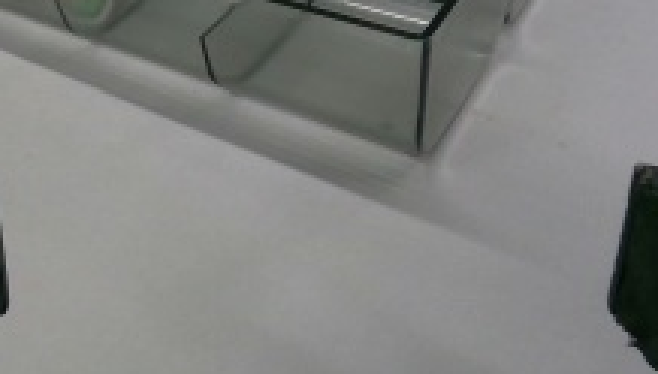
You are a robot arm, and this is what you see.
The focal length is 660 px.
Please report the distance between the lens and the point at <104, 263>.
0.155 metres

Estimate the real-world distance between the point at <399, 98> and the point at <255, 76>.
0.043 metres

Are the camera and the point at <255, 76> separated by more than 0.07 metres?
Yep

